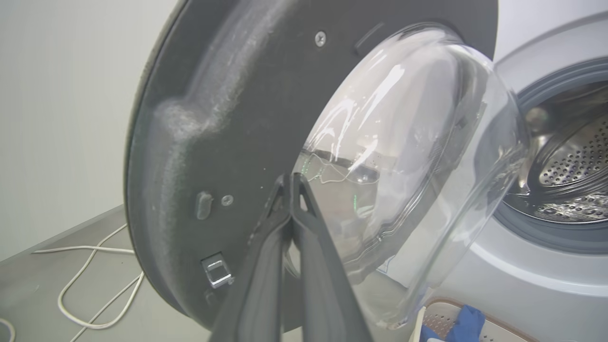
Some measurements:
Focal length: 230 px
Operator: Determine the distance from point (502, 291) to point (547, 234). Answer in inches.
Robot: Measured point to point, point (502, 291) and point (547, 234) are 6.2 in apart.
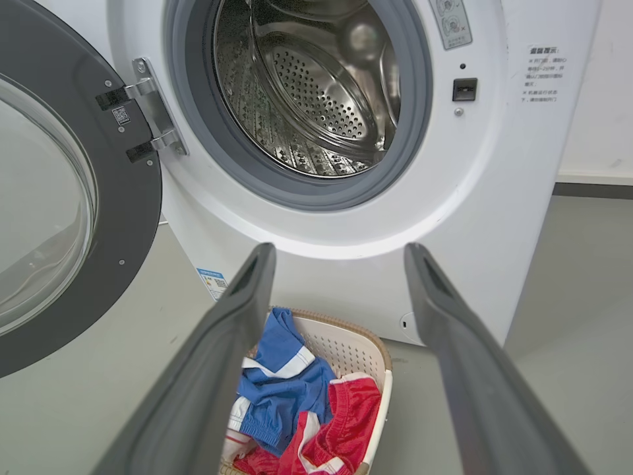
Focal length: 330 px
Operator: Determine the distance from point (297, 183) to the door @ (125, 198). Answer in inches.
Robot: Measured point to point, point (297, 183) and the door @ (125, 198) are 9.5 in apart.
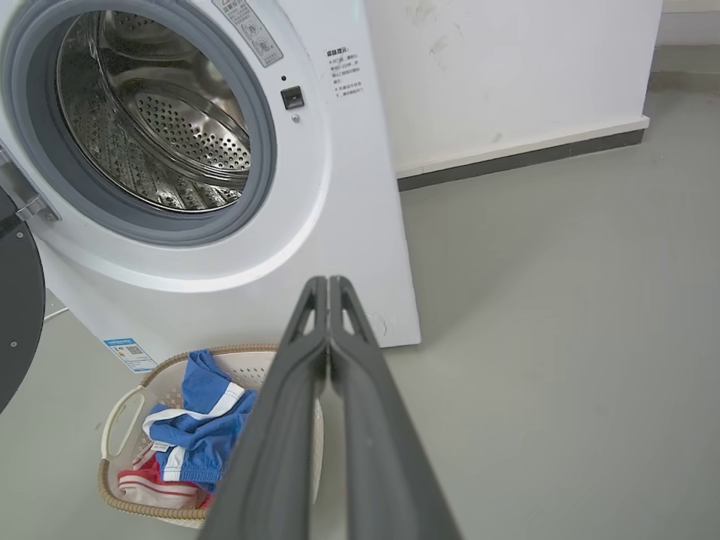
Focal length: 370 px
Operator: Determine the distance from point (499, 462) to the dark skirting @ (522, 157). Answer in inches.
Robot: Measured point to point, point (499, 462) and the dark skirting @ (522, 157) are 32.5 in apart.
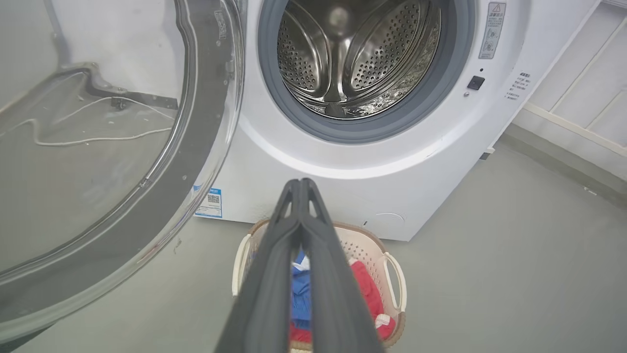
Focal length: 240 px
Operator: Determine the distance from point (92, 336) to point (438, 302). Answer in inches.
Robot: Measured point to point, point (92, 336) and point (438, 302) are 29.5 in apart.
